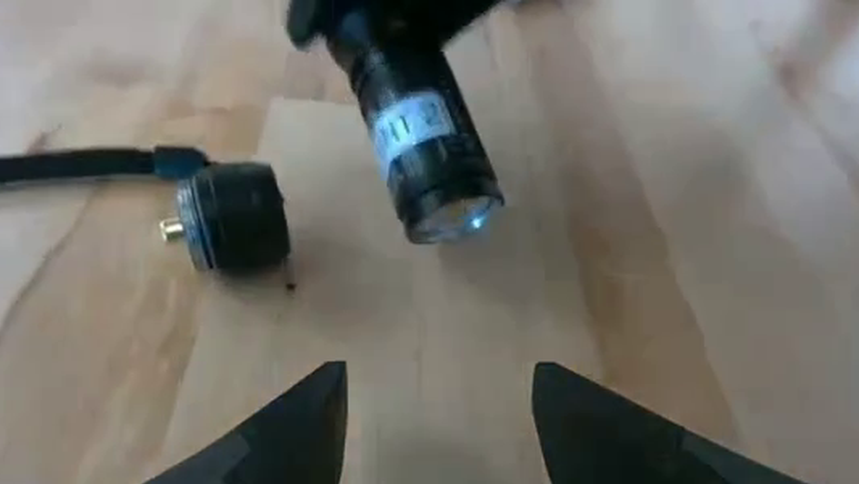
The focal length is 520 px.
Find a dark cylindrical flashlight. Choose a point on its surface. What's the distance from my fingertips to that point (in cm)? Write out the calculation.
Where the fingertips would meet: pixel (439, 386), depth ~ 11.0 cm
Dark cylindrical flashlight: pixel (431, 155), depth ~ 13.2 cm
Forward = object depth - fingertip depth = 13.2 - 11.0 = 2.2 cm
Right of the fingertips ~ 0.0 cm
Down from the fingertips ~ -5.4 cm
Distance = sqrt(forward**2 + right**2 + down**2) = sqrt(2.2**2 + 0.0**2 + (-5.4)**2) = 5.8 cm
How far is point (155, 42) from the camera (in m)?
0.219
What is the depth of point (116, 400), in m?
0.123
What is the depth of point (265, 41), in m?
0.225
